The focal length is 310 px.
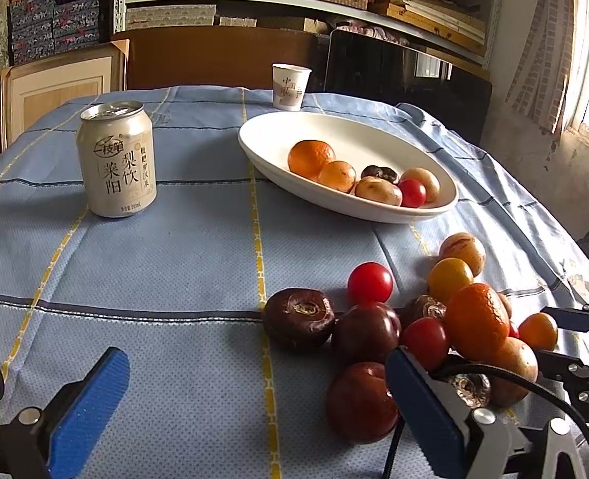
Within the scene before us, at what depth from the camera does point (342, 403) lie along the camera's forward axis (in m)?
0.12

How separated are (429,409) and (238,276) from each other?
159 millimetres

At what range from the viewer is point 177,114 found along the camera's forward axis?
46.6 cm

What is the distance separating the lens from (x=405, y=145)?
0.42 m

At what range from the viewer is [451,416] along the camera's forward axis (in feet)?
0.22

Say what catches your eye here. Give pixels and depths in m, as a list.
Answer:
- paper cup (289, 86): 0.529 m
- drink can (117, 159): 0.204 m
- white oval bowl (276, 130): 0.388 m

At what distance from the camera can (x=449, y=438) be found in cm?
6.2

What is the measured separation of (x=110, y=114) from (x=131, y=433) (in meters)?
0.22

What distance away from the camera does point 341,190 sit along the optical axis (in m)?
0.26

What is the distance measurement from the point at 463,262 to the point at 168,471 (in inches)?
9.16

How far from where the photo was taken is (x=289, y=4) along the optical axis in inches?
43.31

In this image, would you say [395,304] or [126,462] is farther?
[395,304]

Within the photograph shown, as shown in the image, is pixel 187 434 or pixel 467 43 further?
pixel 467 43

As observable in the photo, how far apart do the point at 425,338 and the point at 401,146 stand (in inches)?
13.27

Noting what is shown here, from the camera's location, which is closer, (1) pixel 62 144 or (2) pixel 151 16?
(1) pixel 62 144

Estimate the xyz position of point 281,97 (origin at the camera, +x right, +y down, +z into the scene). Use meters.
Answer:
(-0.018, -0.266, 0.547)

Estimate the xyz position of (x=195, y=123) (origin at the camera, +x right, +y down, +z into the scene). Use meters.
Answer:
(-0.145, -0.178, 0.436)

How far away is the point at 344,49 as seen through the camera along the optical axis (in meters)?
1.16
